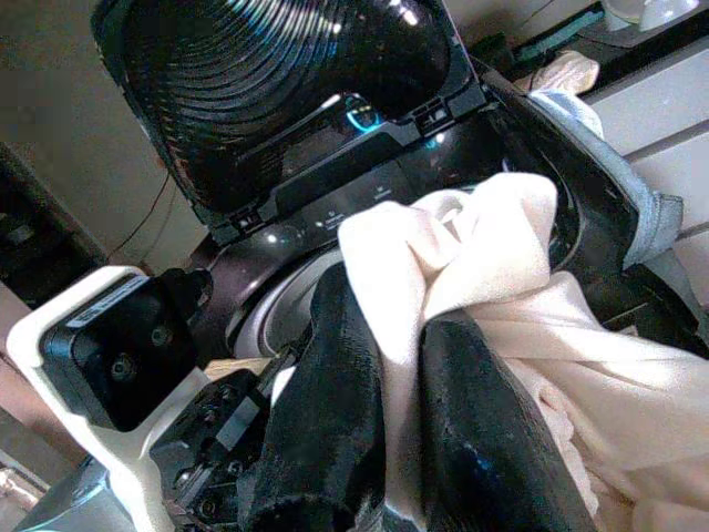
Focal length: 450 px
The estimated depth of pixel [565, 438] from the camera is 10 centimeters.
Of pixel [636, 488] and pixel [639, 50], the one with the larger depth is pixel [639, 50].
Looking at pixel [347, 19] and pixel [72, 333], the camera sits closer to pixel [72, 333].
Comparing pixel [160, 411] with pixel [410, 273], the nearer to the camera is pixel [410, 273].
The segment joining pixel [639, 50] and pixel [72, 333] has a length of 90 centimeters.
